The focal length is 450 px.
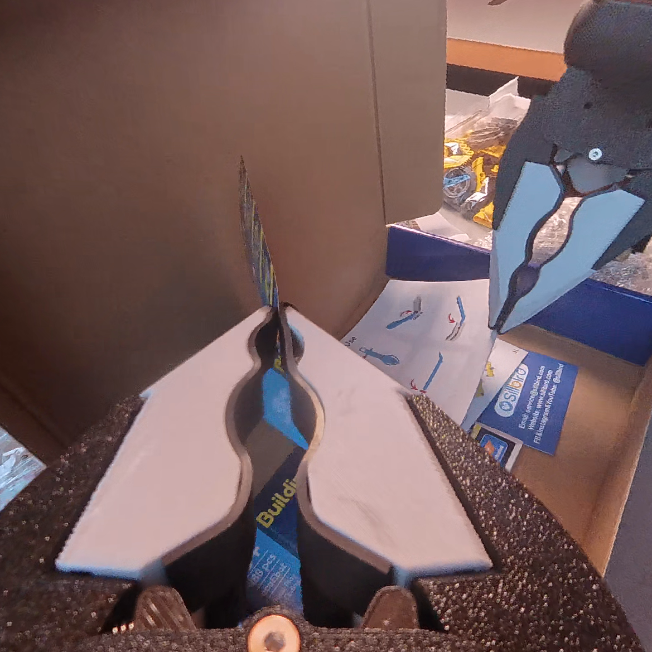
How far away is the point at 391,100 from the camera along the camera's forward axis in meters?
0.342

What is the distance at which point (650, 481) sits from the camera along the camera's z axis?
302 millimetres

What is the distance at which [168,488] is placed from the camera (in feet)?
0.235

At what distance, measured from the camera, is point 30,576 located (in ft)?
0.184

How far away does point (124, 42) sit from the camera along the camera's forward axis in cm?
18.5

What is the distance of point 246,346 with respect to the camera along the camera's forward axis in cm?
11.4

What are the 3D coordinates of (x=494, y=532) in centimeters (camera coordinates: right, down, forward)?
(2.5, 3.2, 7.0)

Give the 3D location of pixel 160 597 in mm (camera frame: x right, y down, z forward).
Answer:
(-22, 36, 55)

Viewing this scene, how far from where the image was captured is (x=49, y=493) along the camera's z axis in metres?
0.069

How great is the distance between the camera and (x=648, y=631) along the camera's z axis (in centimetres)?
24.5

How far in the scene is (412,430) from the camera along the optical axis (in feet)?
0.293

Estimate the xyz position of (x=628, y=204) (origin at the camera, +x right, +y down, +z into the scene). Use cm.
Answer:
(15.5, -6.1, 25.9)
